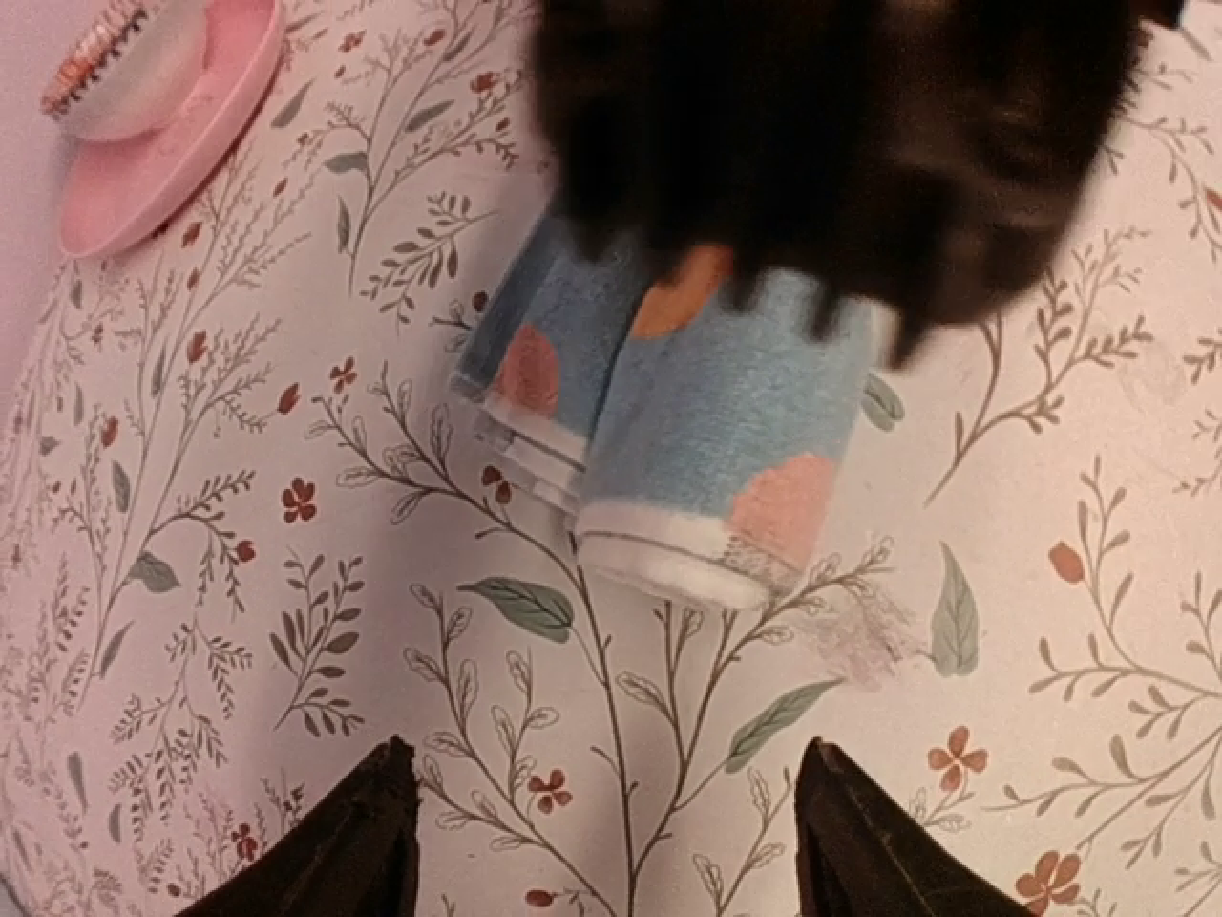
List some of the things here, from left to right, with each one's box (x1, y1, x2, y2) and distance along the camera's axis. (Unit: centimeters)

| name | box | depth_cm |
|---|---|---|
| white bowl | [44, 0, 208, 141] | 24.9 |
| pink plate | [59, 0, 284, 258] | 29.7 |
| blue folded cloth | [453, 214, 873, 608] | 11.2 |

